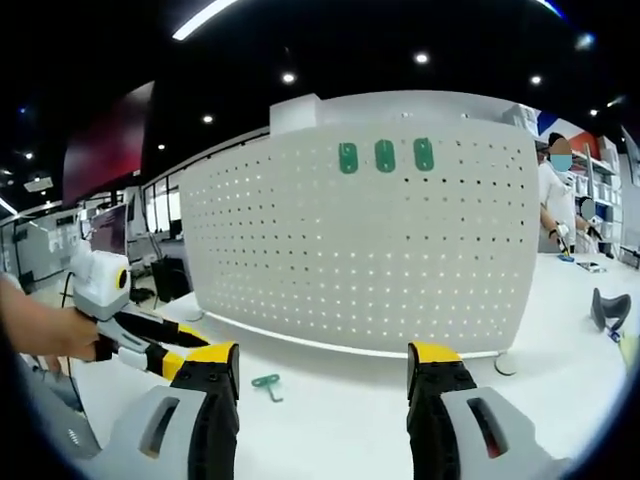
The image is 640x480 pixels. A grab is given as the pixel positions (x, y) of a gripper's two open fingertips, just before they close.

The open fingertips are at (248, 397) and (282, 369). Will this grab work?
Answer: No

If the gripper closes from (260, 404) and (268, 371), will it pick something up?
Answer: Yes

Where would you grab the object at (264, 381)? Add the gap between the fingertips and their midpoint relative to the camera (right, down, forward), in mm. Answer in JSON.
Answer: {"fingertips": [[242, 389], [290, 377]], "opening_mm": 78, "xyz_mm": [-86, 205, 262]}

